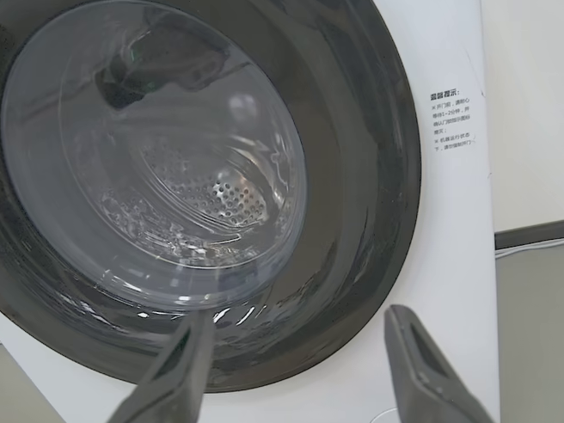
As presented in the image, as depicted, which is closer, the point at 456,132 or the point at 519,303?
the point at 456,132

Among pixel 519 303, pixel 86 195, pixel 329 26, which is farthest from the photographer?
pixel 519 303

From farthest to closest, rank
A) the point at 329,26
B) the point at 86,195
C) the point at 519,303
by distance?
the point at 519,303 > the point at 86,195 > the point at 329,26

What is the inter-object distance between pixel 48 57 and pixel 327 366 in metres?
0.422

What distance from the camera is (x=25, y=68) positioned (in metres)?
0.408

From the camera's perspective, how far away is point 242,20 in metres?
0.353

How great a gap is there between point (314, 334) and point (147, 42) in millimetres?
316

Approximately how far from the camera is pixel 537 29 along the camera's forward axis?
3.062 feet

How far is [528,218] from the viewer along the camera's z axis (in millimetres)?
1089

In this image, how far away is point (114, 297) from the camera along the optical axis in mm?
491

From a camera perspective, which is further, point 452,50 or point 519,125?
point 519,125

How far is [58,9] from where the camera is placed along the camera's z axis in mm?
374

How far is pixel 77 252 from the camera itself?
488 mm

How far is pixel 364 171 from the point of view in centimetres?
37.8

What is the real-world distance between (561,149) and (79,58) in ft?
3.433

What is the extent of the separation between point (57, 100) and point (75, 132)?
0.108 ft

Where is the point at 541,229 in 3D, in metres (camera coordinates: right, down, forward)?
(0.668, 0.044, 1.077)

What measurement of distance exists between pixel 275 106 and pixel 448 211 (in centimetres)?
18.3

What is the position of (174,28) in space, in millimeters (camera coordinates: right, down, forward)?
(-87, -145, 372)

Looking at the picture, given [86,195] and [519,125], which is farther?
[519,125]

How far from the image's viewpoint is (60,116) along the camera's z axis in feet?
1.436

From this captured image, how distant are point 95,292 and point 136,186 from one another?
13.9cm

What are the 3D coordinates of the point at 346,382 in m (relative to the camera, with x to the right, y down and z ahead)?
(0.080, 0.209, 0.495)
